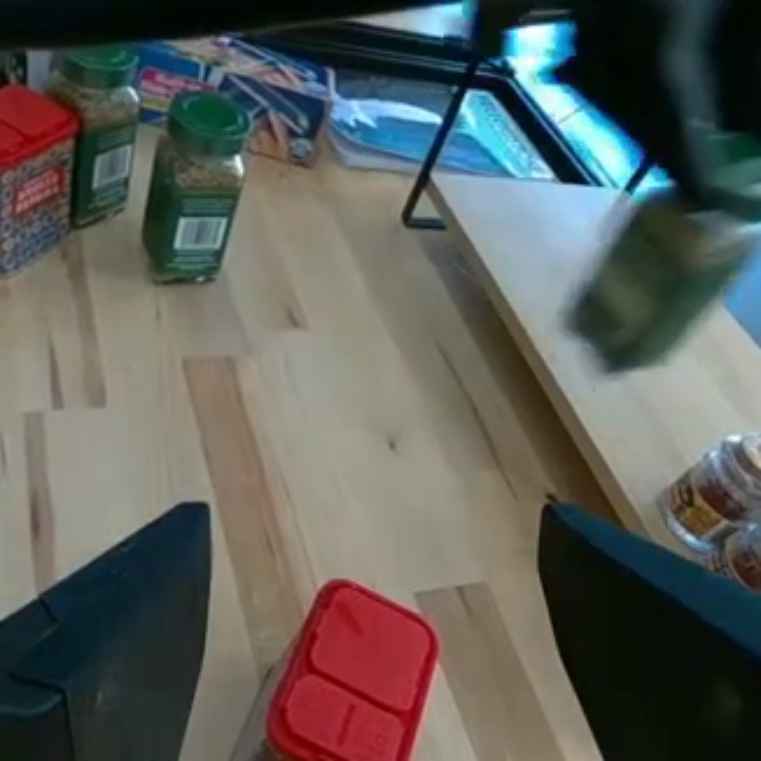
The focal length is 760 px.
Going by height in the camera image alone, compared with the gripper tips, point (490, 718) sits lower.
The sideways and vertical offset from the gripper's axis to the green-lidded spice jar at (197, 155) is 0.071 m to the left and 0.040 m up.
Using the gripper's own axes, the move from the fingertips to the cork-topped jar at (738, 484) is 0.194 m to the right, 0.106 m down and 0.228 m forward.
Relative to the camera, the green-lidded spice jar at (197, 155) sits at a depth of 0.401 m.
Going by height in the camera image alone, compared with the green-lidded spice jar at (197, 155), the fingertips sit lower.
